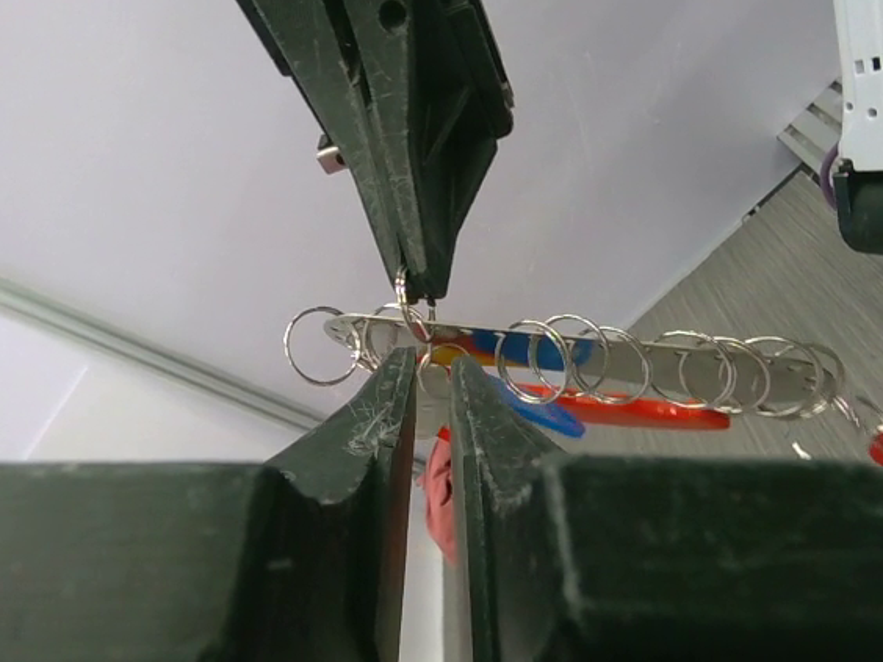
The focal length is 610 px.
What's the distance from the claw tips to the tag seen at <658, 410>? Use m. approx 0.071 m
